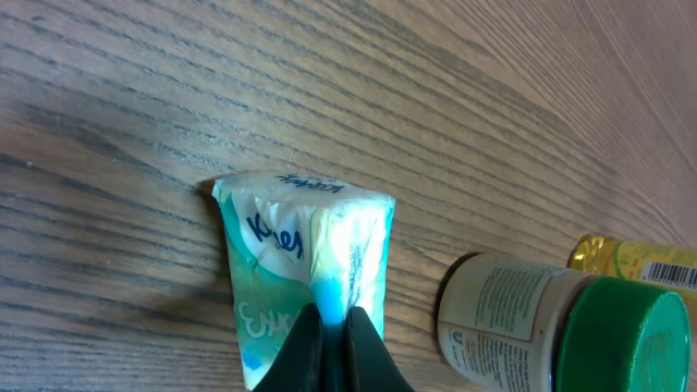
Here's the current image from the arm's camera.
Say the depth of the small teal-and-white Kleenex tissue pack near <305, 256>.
about 9.0 centimeters
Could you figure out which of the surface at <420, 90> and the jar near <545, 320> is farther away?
the surface at <420, 90>
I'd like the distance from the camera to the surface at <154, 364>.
about 11.3 centimeters
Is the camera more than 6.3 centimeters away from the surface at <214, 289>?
yes
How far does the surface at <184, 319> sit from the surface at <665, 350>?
about 18.0 centimeters
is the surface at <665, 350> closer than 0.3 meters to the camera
yes
